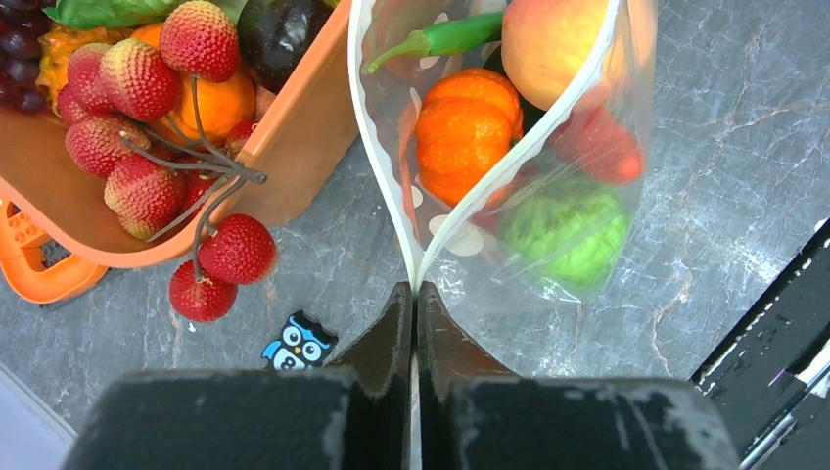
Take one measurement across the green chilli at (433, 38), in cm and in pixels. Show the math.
True span ~ 1.4 cm
Opposite edges: (430, 25), (437, 55)
Span in the image = sqrt((437 - 430)**2 + (55 - 25)**2) = 31 px
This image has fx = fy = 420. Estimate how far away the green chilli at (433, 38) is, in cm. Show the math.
Depth = focal length * true span / span in the image = 420 * 1.4 / 31 = 19.0 cm
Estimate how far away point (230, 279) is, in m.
0.227
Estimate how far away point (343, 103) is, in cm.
27.9
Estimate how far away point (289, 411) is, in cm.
3.2
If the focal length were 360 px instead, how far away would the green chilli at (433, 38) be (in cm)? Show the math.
Depth = focal length * true span / span in the image = 360 * 1.4 / 31 = 16.3 cm
